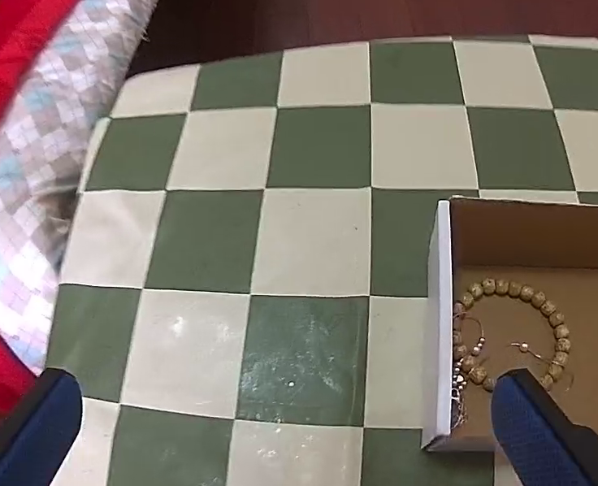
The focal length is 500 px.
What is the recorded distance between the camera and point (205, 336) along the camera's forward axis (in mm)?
300

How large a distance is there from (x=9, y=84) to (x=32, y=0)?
167 mm

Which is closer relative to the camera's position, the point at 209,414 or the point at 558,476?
the point at 558,476

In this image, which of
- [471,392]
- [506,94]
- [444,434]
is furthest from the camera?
[506,94]

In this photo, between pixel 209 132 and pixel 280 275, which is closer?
pixel 280 275

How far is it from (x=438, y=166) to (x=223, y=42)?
91.7 cm

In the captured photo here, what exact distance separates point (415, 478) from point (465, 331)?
89 millimetres

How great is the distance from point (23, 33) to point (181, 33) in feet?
2.55

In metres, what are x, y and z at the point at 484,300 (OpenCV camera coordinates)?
(0.112, 0.035, 0.285)

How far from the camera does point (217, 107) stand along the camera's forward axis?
39.1cm

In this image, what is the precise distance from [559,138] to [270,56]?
250 millimetres

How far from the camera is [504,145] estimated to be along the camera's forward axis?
338 mm

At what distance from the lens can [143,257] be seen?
0.33 metres

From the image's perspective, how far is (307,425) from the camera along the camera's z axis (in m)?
0.27

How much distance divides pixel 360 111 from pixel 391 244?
0.12 m

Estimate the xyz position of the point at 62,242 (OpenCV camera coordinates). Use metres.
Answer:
(-0.191, 0.001, 0.371)

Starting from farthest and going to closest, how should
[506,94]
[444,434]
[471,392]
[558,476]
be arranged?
[506,94] > [471,392] > [444,434] > [558,476]

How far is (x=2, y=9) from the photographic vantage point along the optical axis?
0.47 metres

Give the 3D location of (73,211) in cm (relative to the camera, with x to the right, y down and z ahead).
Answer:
(-17.6, -2.4, 36.2)

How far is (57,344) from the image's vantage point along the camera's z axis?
30.8 cm

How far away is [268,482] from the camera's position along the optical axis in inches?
9.96

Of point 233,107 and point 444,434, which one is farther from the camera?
point 233,107

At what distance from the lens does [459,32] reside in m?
1.02
